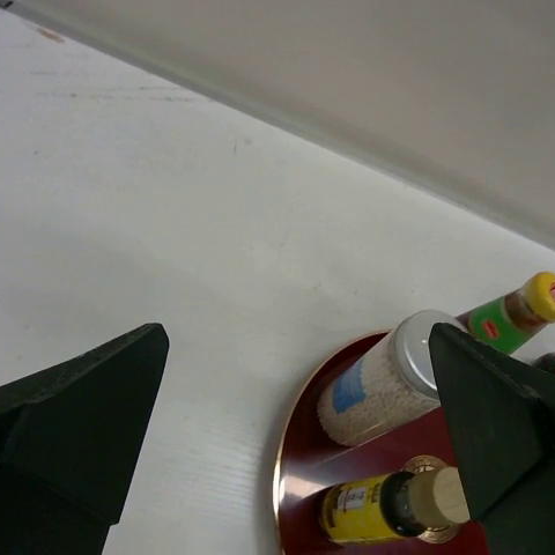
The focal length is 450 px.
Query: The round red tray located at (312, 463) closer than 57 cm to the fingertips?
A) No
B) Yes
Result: B
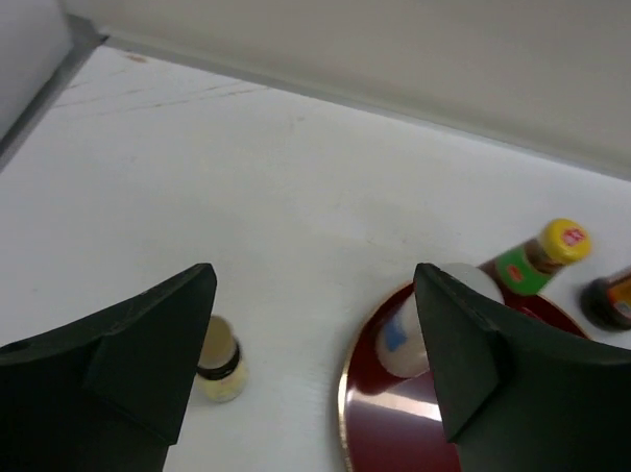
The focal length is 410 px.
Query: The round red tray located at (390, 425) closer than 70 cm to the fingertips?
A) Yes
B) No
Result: A
